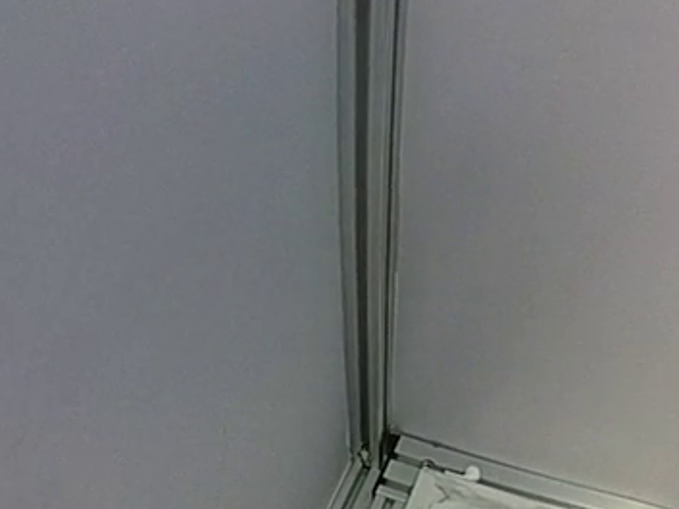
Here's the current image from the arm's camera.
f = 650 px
How far from the camera would you say the surface at x=454, y=300 is?
[A] 876 mm [B] 472 mm [C] 1627 mm
B

i need the depth for the surface at x=106, y=39
[A] 196 mm [B] 114 mm [C] 338 mm [D] 582 mm
A

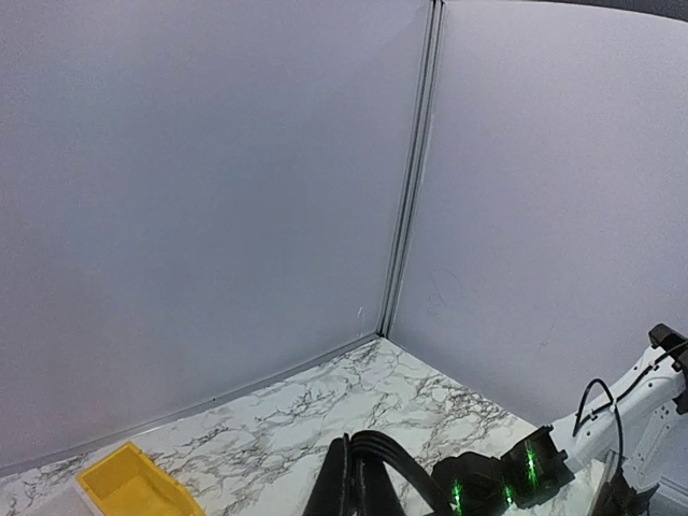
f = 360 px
How far from the camera would you say the surface at x=444, y=139 is?
[A] 850 mm [B] 1327 mm [C] 3233 mm [D] 2071 mm
A

i need the depth for the surface at x=536, y=286
[A] 746 mm [B] 1502 mm [C] 6094 mm [D] 3025 mm
A

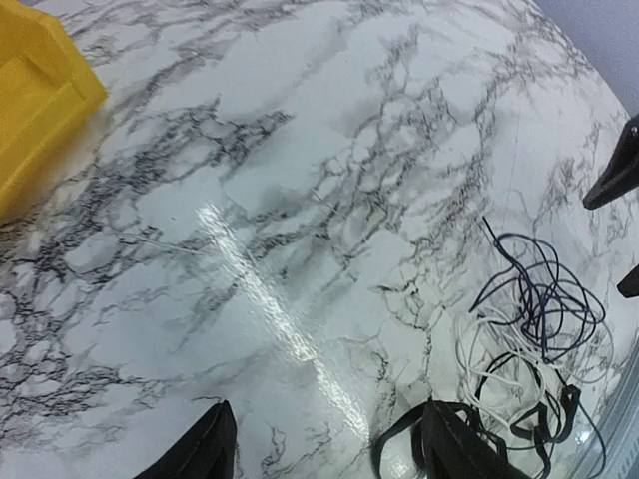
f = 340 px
How far from the camera would you say the surface at x=550, y=37 is?
[A] 380 mm [B] 551 mm
A

i need the depth for the surface at x=252, y=38
[A] 107 mm [B] 161 mm [C] 243 mm
C

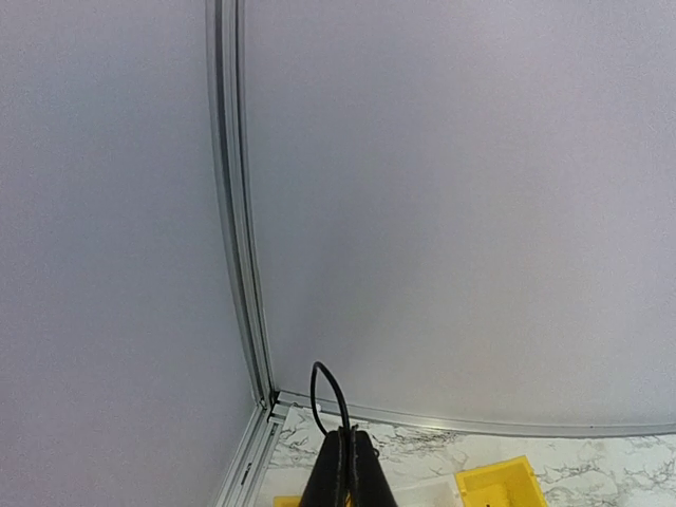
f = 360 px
How far from the camera would you say the surface at x=570, y=186 is?
[A] 713 mm [B] 332 mm
B

i need the depth for the surface at x=101, y=168
[A] 217 mm [B] 100 mm
A

